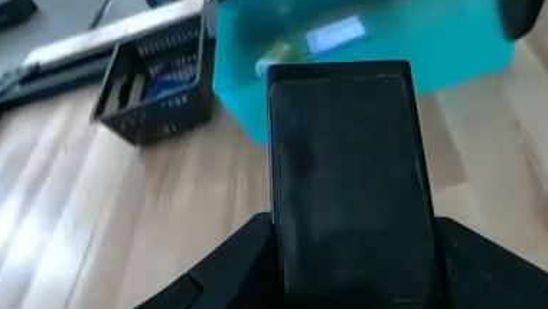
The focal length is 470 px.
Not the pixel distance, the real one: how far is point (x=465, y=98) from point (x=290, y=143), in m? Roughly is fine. Roughly 0.31 m.
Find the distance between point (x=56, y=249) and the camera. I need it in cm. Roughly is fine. Roughly 42 cm.
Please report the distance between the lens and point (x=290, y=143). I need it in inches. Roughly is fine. Roughly 4 in.
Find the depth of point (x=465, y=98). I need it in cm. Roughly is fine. Roughly 37 cm.
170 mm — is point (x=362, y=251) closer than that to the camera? Yes.
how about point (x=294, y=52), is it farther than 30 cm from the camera Yes.
